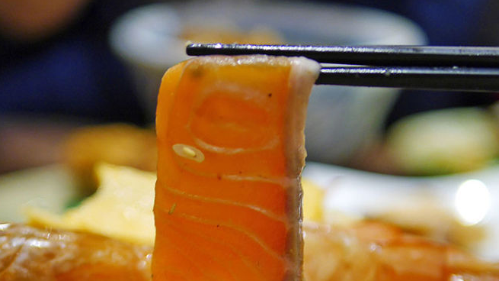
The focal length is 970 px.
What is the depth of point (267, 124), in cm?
19.3
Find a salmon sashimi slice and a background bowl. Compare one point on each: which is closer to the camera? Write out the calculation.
Salmon sashimi slice: pixel (229, 213), depth ~ 20.3 cm
Background bowl: pixel (294, 26), depth ~ 53.5 cm
Comparison: 20.3 < 53.5
Closer to the camera: salmon sashimi slice
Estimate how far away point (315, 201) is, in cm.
28.7
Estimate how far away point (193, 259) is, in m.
0.210
